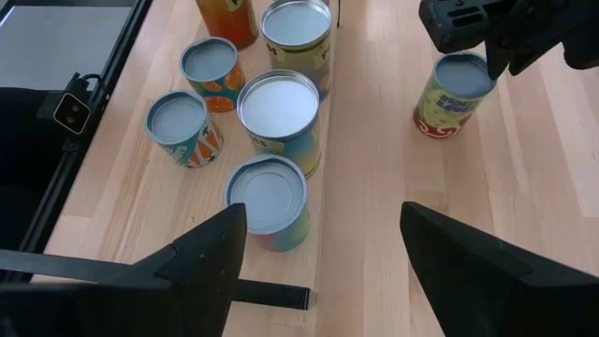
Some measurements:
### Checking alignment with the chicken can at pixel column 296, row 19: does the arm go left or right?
Left

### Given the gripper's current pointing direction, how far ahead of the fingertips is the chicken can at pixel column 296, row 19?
Around 8.9 in

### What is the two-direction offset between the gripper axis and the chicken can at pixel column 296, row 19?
0.6 in left / 3.5 in up

